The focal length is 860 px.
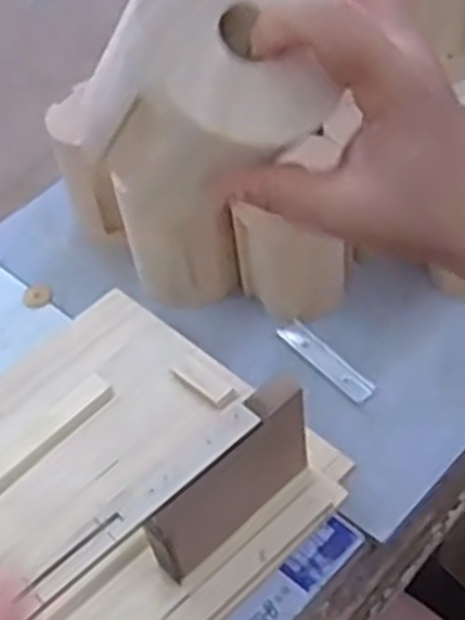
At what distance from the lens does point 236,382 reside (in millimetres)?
519

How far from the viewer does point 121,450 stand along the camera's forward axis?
501mm

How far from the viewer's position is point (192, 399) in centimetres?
51.4

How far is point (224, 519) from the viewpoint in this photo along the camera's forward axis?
1.367 feet

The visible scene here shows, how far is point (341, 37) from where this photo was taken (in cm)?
28.6

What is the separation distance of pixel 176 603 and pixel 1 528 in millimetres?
112

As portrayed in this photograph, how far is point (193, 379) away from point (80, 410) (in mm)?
71

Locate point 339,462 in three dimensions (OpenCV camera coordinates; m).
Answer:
(0.061, 0.088, 0.482)

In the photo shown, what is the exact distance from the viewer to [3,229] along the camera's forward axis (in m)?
0.673

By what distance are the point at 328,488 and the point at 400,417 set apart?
0.099 metres

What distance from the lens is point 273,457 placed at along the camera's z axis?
42.8cm

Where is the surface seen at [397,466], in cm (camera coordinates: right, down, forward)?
(10.0, 9.6, 51.5)

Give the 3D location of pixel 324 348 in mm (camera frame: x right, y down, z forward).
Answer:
(61, 27, 570)

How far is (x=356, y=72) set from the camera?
0.292m

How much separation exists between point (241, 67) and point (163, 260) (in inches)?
11.44

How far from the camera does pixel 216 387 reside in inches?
20.26
